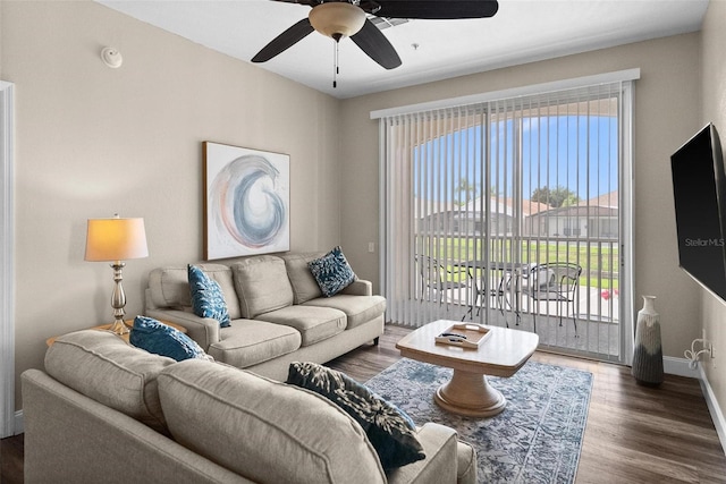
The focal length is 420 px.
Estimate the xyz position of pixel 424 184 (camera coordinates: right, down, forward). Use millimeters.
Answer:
(705, -660, 4742)

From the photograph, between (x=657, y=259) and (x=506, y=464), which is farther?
(x=657, y=259)

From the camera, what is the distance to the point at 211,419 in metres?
1.05

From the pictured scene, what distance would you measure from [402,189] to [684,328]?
298 cm

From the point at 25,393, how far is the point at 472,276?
3.78 meters

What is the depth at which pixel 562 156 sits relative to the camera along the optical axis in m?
3.91

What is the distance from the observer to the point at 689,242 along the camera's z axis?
8.02ft

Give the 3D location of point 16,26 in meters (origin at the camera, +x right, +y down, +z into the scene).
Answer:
(-2.12, -1.32, 2.54)

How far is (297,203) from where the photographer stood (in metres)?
4.76

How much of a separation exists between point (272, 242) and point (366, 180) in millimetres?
1512

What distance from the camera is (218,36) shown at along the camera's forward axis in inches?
137

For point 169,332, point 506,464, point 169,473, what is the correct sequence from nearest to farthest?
1. point 169,473
2. point 169,332
3. point 506,464

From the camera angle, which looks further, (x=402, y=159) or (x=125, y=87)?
(x=402, y=159)

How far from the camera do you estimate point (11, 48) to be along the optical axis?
8.29ft

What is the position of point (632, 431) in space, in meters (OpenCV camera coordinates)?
(1.66, 1.17, 2.56)

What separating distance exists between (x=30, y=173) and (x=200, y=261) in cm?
142

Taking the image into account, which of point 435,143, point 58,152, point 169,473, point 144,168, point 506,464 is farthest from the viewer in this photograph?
point 435,143

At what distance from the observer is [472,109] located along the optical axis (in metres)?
4.41

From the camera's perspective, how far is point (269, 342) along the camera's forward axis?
116 inches

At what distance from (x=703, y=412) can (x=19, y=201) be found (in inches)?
183

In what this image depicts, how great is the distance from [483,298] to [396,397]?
1.78 metres

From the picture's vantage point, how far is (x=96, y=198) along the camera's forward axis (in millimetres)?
2957

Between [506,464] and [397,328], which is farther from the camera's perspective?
[397,328]
